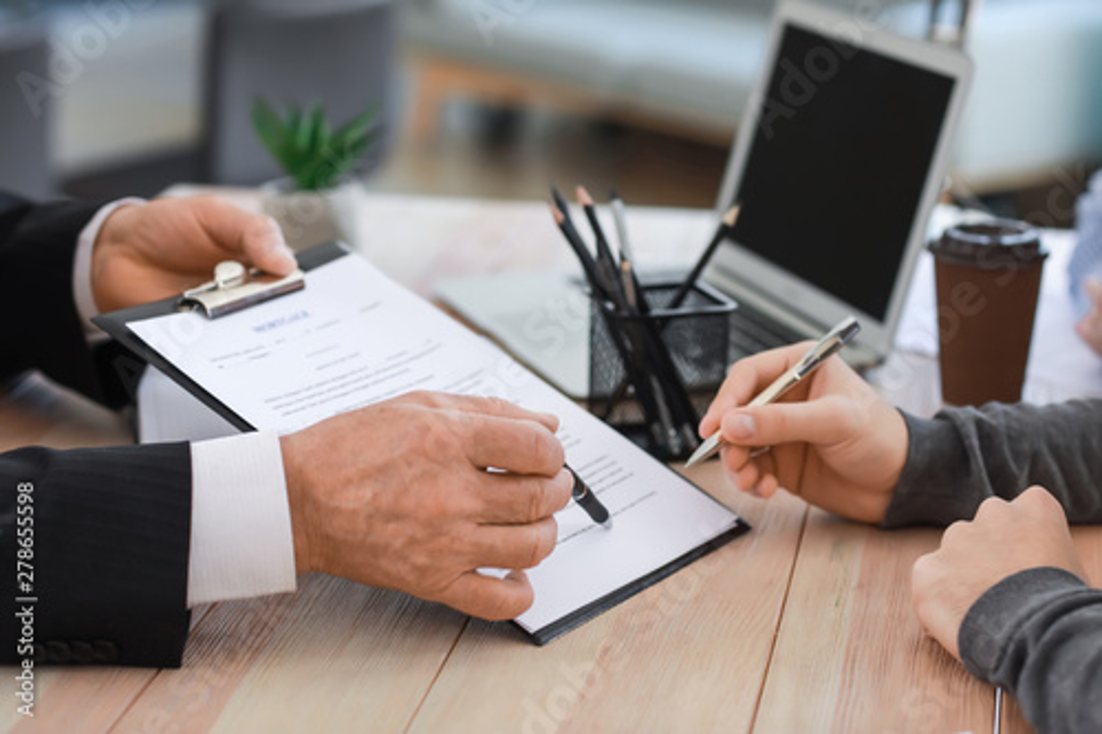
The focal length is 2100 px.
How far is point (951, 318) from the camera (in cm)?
126.0
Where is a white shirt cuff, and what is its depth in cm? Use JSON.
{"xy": [239, 521], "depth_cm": 98.6}
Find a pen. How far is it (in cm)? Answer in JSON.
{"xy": [790, 378], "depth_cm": 109.1}
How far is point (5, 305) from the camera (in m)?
1.288
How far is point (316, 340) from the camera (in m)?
1.113
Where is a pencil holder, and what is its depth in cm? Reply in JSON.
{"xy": [682, 344], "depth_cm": 120.5}
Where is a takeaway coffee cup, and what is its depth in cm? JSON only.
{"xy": [986, 309], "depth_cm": 124.5}
